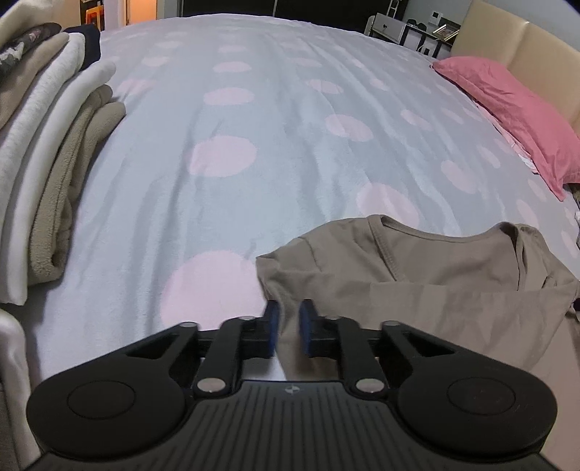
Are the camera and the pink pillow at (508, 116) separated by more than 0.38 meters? Yep
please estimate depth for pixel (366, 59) Roughly 0.656 meters
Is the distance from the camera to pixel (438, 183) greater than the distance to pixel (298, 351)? Yep
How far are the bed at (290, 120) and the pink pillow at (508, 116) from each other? Roughly 0.778 meters
